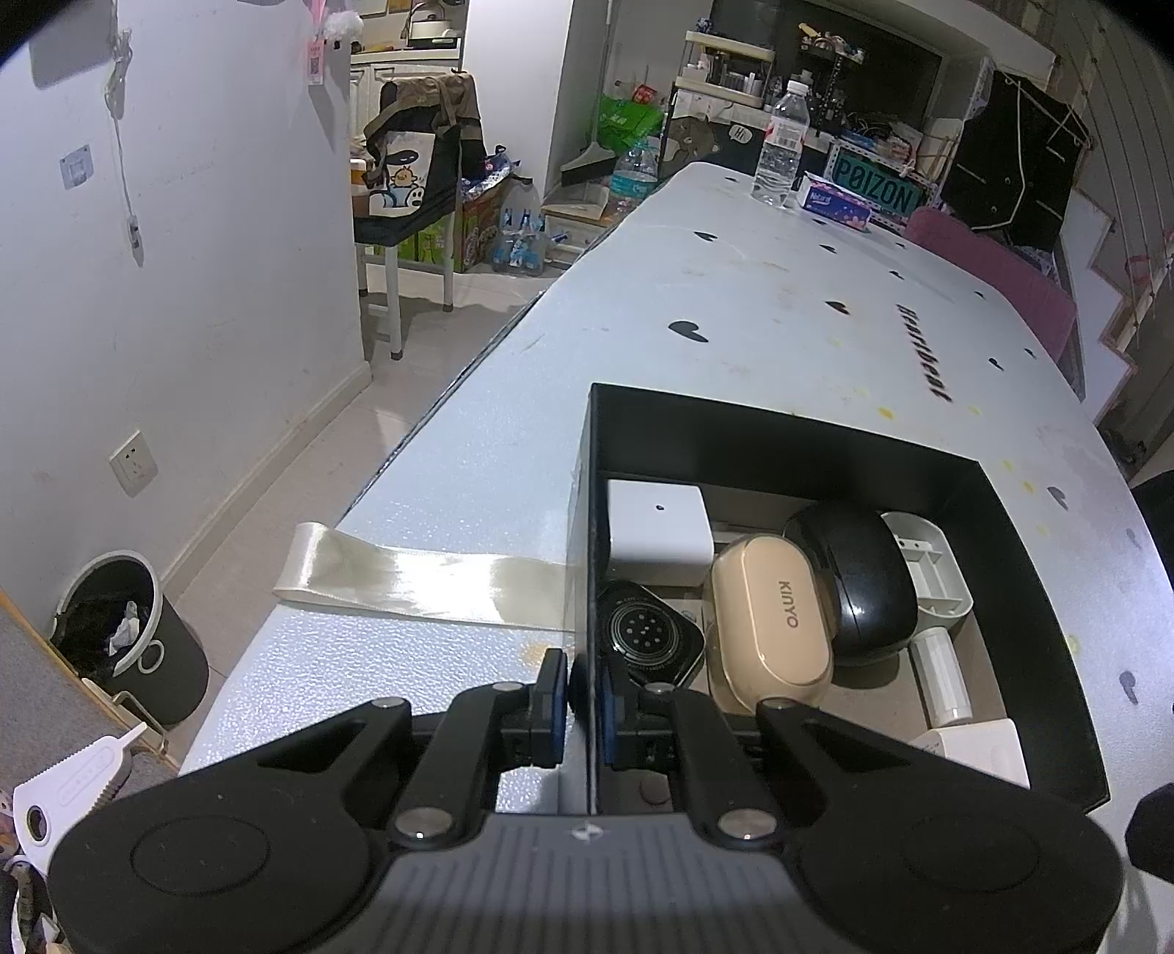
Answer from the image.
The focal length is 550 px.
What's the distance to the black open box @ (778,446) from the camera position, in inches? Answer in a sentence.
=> The black open box @ (778,446) lies at roughly 8.7 in from the camera.
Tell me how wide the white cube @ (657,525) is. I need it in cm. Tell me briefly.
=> The white cube @ (657,525) measures 4.3 cm across.
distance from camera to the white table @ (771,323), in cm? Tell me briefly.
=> The depth of the white table @ (771,323) is 42.0 cm.
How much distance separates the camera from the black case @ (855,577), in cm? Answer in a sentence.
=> From where the picture was taken, the black case @ (855,577) is about 20.4 cm away.
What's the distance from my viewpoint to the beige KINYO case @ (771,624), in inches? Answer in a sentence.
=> The estimated depth of the beige KINYO case @ (771,624) from the camera is 7.0 in.
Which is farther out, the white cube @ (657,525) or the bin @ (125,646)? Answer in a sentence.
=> Checking the white cube @ (657,525) against the bin @ (125,646), the farther from the camera turns out to be the bin.
